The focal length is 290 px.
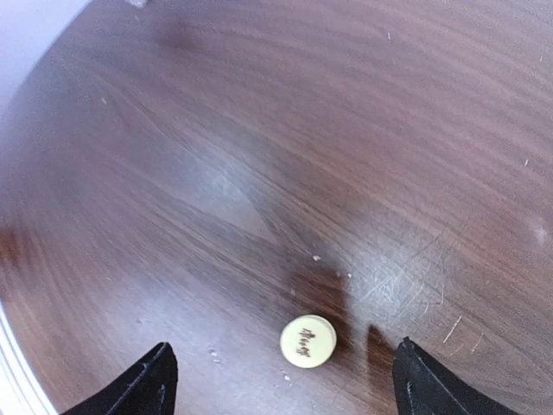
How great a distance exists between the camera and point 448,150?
6.64 inches

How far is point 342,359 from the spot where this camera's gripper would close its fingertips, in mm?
74

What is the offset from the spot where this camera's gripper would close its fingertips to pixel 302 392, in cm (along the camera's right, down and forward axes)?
(1.1, 5.4, 5.6)

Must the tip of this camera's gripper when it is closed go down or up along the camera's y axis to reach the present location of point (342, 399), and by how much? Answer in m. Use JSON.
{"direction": "down", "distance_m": 0.057}

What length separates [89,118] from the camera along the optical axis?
0.881 ft

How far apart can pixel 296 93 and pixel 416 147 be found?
3.73 inches

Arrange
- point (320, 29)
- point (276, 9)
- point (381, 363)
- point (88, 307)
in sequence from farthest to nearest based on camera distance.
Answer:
1. point (276, 9)
2. point (320, 29)
3. point (88, 307)
4. point (381, 363)

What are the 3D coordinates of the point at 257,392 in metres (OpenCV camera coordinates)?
(-0.014, 0.114, 0.153)

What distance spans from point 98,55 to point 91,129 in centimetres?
14.0

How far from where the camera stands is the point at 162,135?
0.749ft

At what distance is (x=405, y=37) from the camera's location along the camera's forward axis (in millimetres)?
202

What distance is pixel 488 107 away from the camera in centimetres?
16.9

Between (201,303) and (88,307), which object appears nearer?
(201,303)

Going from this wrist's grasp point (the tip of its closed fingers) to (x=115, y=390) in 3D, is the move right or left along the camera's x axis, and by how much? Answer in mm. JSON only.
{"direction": "left", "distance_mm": 46}

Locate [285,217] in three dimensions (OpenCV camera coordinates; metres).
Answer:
(0.003, 0.007, 0.182)

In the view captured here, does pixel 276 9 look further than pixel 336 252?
Yes

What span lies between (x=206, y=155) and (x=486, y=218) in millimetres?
197

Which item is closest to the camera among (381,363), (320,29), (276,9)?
(381,363)

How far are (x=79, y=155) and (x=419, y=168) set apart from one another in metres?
0.31

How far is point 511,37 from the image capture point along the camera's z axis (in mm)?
180

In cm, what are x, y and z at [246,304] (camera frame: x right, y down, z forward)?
(-2.1, 6.0, 17.1)

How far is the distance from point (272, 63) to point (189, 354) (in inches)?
8.96

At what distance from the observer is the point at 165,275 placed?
190 millimetres

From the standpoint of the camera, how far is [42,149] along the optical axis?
28.4 centimetres

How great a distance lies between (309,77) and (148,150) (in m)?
0.14

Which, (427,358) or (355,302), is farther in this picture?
(355,302)

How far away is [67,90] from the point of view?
0.31 metres
